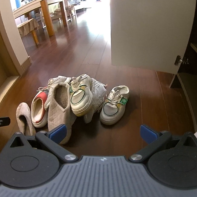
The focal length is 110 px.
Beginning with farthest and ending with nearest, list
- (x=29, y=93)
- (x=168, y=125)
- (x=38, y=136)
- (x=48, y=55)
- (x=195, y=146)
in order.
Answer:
1. (x=48, y=55)
2. (x=29, y=93)
3. (x=168, y=125)
4. (x=38, y=136)
5. (x=195, y=146)

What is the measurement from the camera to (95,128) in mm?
473

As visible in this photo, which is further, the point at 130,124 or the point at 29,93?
the point at 29,93

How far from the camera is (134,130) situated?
44.9 cm

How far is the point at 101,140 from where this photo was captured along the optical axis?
0.43 m

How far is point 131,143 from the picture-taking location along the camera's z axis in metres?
0.41

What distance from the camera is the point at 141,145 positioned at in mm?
400

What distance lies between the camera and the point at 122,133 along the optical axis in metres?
0.45

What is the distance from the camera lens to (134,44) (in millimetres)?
466

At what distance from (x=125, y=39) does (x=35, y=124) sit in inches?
22.81

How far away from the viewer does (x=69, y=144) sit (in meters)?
0.43

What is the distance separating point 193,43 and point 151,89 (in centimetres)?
36.3

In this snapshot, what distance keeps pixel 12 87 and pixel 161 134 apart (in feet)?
3.47

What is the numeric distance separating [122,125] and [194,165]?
1.454ft

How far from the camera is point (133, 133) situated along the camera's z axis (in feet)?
1.44

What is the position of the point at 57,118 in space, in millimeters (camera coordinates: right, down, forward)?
(-161, 77, 413)

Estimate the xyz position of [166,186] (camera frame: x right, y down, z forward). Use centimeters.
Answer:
(2.8, 3.9, 3.1)

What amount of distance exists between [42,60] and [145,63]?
3.099 ft

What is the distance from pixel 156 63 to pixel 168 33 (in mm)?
181

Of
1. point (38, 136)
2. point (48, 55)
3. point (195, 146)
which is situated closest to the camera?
point (195, 146)

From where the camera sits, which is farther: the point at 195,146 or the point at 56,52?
the point at 56,52

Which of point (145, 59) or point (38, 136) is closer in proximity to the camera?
point (38, 136)

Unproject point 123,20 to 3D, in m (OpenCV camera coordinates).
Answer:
(0.100, -0.336, 0.391)
